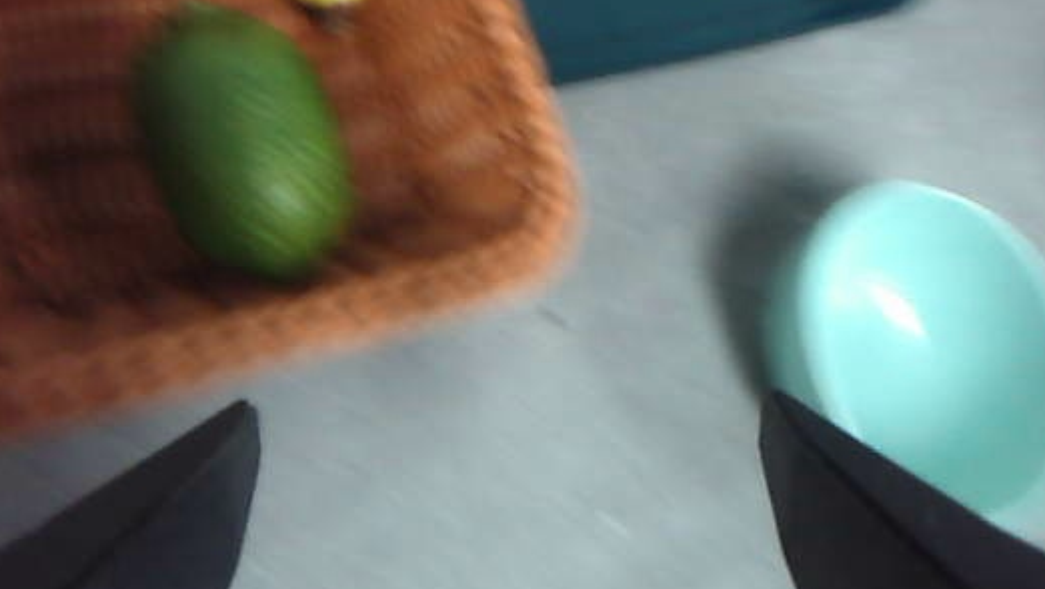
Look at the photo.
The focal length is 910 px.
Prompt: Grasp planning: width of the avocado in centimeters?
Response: 5.4 cm

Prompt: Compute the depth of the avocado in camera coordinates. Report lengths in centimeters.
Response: 25.3 cm

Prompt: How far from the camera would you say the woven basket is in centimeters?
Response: 27.3 cm

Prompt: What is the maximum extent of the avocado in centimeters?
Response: 8.7 cm

